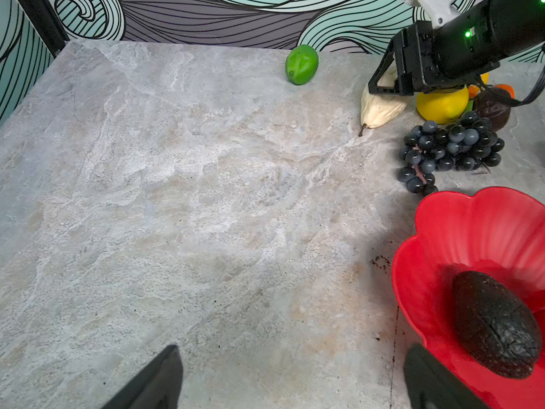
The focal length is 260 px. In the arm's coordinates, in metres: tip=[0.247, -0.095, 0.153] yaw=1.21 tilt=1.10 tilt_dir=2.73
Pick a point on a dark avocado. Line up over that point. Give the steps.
Dark avocado: at (496, 326)
Where the gripper would land: (277, 382)
Error right in the picture ≈ 0.169 m
Error up in the picture ≈ 0.032 m
Picture right, in the arm's axes = (cos(yaw), sin(yaw)) = (cos(1.21), sin(1.21)) = (0.353, 0.936)
Picture up, in the arm's axes = (-sin(yaw), cos(yaw)) = (-0.936, 0.353)
Move = error right × picture right + error up × picture up = 0.169 × (0.353, 0.936) + 0.032 × (-0.936, 0.353) = (0.030, 0.169) m
New position = tip + move = (0.247, -0.095) + (0.030, 0.169) = (0.277, 0.074) m
Length of the move = √(0.030² + 0.169²) = 0.172 m
Lined up to begin with (within 0.02 m)? 0.172 ≥ 0.02, so no
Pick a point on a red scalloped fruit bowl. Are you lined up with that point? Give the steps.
Red scalloped fruit bowl: at (499, 234)
Where the gripper would land: (277, 382)
Error right in the picture ≈ 0.239 m
Error up in the picture ≈ 0.128 m
Picture right, in the arm's axes = (cos(yaw), sin(yaw)) = (cos(1.21), sin(1.21)) = (0.353, 0.936)
Picture up, in the arm's axes = (-sin(yaw), cos(yaw)) = (-0.936, 0.353)
Move = error right × picture right + error up × picture up = 0.239 × (0.353, 0.936) + 0.128 × (-0.936, 0.353) = (-0.035, 0.269) m
New position = tip + move = (0.247, -0.095) + (-0.035, 0.269) = (0.212, 0.174) m
Length of the move = √((-0.035)² + 0.269²) = 0.271 m
Lined up (within 0.02 m)? 0.271 ≥ 0.02, so no
